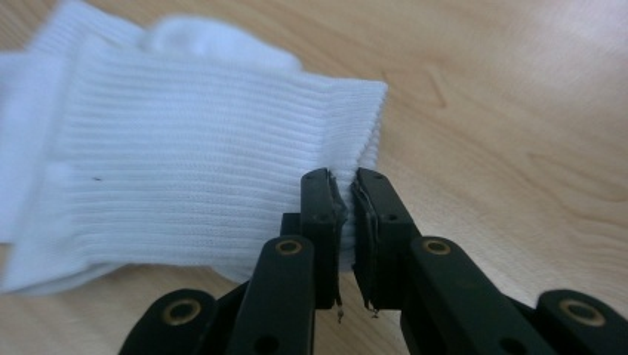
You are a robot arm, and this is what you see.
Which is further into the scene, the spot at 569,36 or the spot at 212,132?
spot at 569,36
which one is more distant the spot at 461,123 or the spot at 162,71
spot at 461,123
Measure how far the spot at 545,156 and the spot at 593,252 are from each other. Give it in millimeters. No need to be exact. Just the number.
38
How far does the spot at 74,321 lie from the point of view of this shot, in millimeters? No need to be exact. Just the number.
118
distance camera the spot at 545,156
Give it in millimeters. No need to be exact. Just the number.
125
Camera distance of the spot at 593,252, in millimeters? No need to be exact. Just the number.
112
